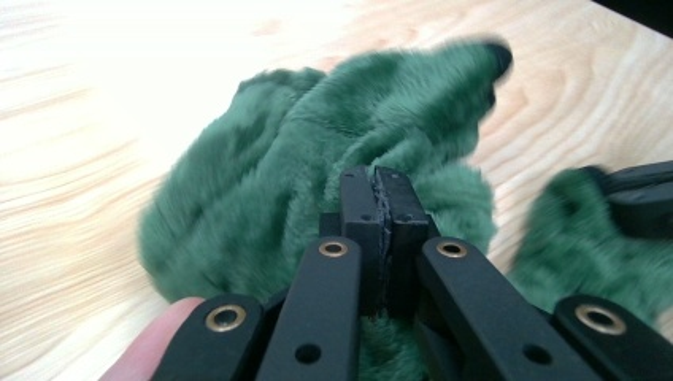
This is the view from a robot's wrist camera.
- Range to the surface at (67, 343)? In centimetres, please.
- Its depth is about 12.2 cm.
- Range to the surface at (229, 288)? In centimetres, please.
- Its depth is about 11.2 cm.
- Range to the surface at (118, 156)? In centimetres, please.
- Its depth is about 17.6 cm.
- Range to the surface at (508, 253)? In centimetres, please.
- Its depth is about 16.5 cm.
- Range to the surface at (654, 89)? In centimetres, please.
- Its depth is about 27.3 cm.
